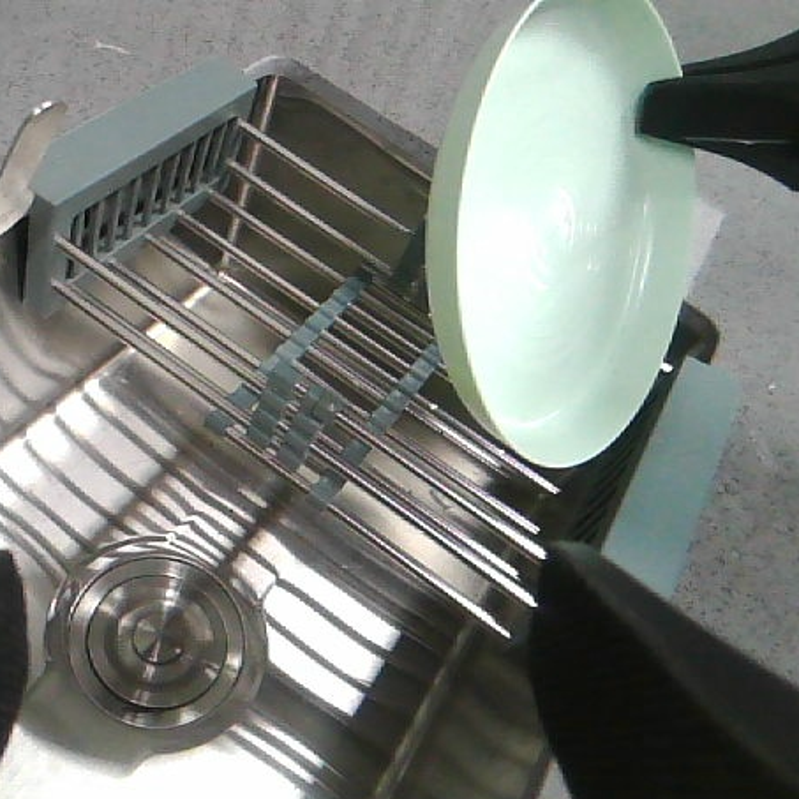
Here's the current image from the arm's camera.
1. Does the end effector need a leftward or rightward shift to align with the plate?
right
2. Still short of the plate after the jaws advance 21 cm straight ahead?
yes
